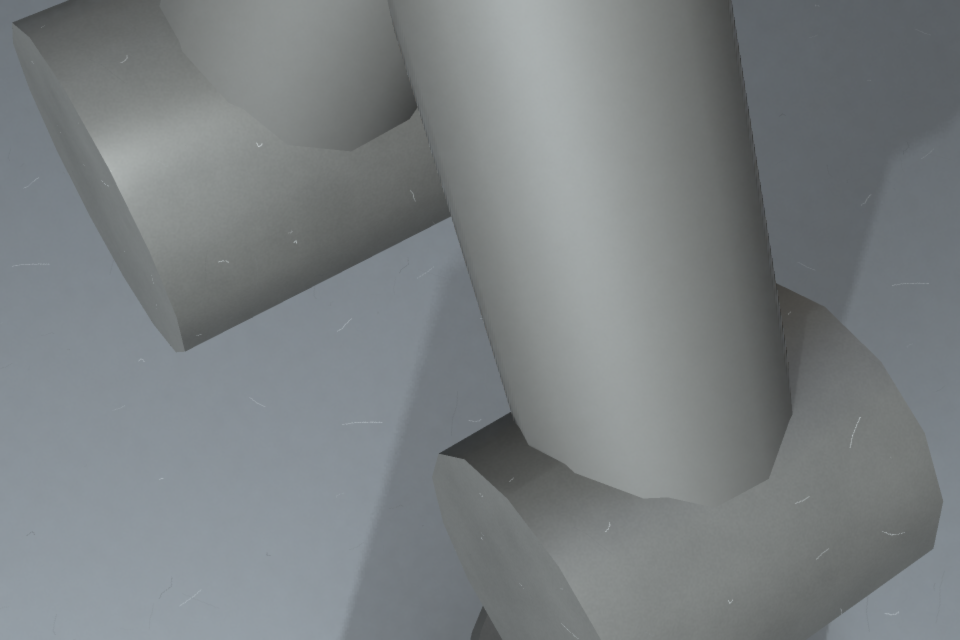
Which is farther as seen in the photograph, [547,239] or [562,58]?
[547,239]

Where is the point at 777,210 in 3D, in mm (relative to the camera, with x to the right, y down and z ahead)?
(170, -63, 711)

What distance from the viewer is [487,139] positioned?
0.294m

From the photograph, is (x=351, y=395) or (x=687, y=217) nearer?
(x=687, y=217)

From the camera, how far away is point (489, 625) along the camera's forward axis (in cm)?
53.0

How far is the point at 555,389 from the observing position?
0.332 meters

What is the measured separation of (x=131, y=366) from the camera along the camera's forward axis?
2.140 feet

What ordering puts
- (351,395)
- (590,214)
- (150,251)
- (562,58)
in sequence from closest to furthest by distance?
(562,58) → (590,214) → (150,251) → (351,395)

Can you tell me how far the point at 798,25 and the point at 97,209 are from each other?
1.790 ft

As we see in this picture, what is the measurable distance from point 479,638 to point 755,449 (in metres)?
0.221

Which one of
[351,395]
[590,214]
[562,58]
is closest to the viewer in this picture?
[562,58]

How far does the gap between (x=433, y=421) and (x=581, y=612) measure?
30.3 cm

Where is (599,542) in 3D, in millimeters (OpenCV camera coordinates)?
(32, 60, 335)

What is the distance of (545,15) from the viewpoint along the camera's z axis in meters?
0.271

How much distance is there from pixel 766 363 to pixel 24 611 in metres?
0.390

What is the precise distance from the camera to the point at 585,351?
1.049 feet

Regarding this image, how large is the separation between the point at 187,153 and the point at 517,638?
19.1cm

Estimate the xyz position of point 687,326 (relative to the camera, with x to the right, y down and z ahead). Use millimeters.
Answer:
(53, 2, 316)

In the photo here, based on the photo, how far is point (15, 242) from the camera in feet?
2.305

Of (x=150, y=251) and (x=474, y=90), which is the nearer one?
(x=474, y=90)

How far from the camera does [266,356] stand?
65.5 centimetres

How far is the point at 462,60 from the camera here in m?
0.284

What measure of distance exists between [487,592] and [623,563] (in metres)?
0.091
